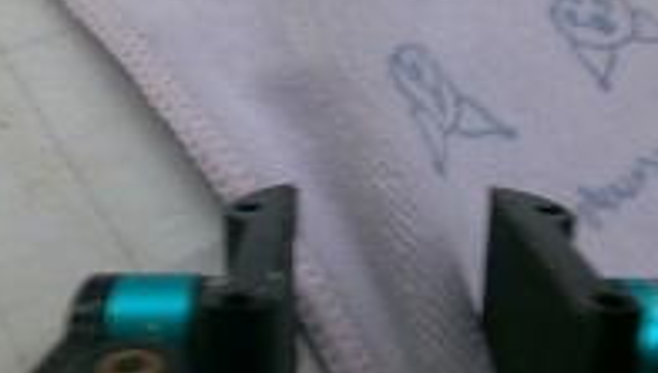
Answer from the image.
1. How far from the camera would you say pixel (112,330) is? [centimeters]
Approximately 7.4 centimeters.
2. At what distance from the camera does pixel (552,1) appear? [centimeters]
Close to 15.8 centimeters.
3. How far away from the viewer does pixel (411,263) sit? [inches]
Roughly 3.8 inches.
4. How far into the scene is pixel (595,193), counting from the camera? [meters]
It's 0.121 meters away.
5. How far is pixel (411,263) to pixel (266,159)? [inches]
approx 1.1 inches
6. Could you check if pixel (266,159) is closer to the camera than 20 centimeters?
Yep
